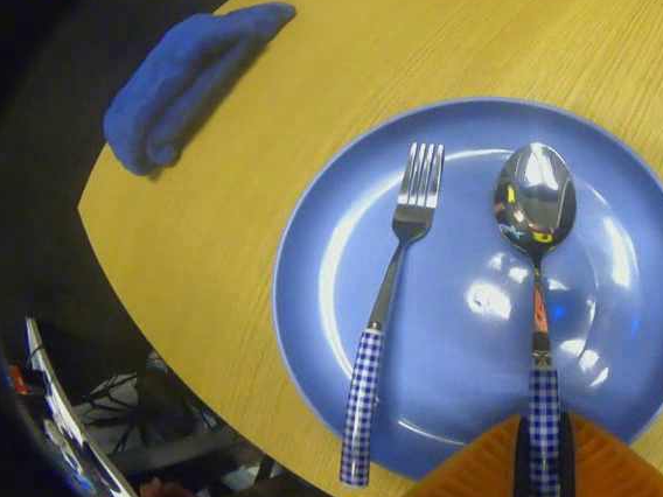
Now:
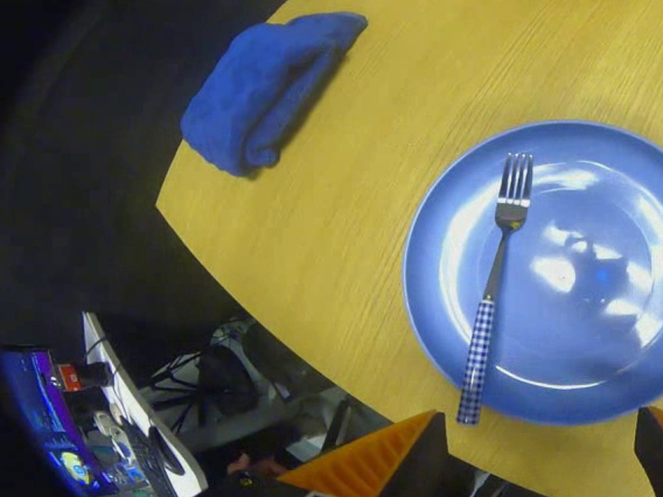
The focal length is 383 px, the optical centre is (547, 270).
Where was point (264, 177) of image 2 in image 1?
[164, 177]
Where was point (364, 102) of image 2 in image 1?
[274, 92]
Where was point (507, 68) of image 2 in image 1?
[430, 51]
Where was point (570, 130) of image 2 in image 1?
[491, 111]
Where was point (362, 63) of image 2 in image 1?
[281, 53]
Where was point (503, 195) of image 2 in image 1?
[404, 194]
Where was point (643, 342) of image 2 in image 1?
[591, 379]
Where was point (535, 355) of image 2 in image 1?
[445, 398]
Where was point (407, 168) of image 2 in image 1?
[303, 164]
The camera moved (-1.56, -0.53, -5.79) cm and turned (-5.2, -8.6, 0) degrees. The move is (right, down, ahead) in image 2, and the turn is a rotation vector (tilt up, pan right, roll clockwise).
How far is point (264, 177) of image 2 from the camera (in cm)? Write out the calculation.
Same point in image 1: (164, 177)
Lens distortion: too large to triangulate
Estimated depth ~ 28.3 cm
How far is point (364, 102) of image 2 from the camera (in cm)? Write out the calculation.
Same point in image 1: (274, 92)
Lens distortion: too large to triangulate
Estimated depth ~ 26.9 cm
